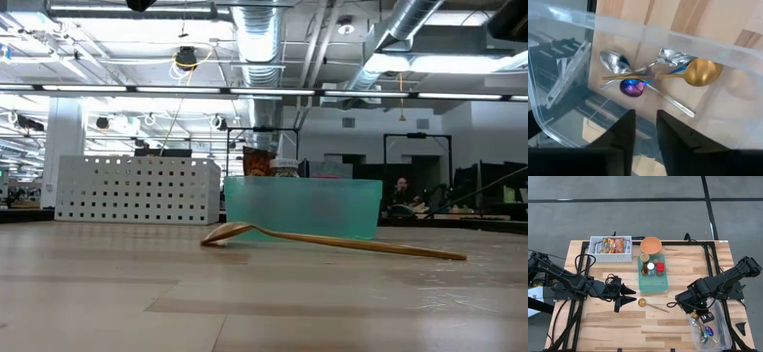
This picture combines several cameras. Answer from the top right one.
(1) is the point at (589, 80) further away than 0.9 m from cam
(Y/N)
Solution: N.
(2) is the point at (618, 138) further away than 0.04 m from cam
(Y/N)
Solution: Y.
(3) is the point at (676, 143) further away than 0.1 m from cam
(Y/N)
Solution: N.
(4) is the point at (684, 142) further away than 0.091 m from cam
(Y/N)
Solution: N.
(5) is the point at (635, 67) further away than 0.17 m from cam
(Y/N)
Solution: Y.
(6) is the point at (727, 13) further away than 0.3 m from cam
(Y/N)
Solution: N.
